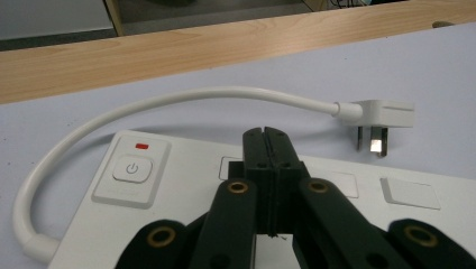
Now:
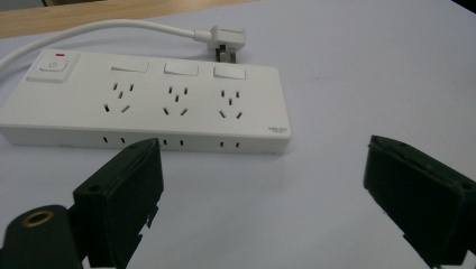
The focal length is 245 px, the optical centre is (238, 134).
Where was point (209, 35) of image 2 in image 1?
[359, 111]
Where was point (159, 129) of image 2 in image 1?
out of view
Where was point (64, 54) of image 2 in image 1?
[148, 145]
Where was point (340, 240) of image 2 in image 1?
out of view
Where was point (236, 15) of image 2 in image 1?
[362, 59]
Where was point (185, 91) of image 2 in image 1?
hidden
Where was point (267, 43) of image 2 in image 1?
[419, 109]
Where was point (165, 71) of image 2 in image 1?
hidden
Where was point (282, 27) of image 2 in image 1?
[431, 81]
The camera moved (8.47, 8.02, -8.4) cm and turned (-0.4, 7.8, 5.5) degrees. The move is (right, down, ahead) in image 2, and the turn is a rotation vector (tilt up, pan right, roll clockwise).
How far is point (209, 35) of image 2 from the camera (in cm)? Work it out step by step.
In image 1: (359, 111)
Lens distortion: small
Without the rotation = (359, 111) rotated by (0.4, -7.8, -5.5) degrees = (317, 101)
Shift in x = 317 - 209 = 108 px
Pixels from centre = 317 - 238 = 79 px
Depth = (focal length * move right - pixels from centre * move ahead) / shift = (245 * 8.47 - 79 * (-8.4)) / 108 = (2075.15 - (-663.6)) / 108 = 2738.75 / 108 = 25.4 cm
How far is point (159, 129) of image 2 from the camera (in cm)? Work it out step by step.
In image 1: out of view, so can't triangulate
Depth by eye ~ 18.1 cm
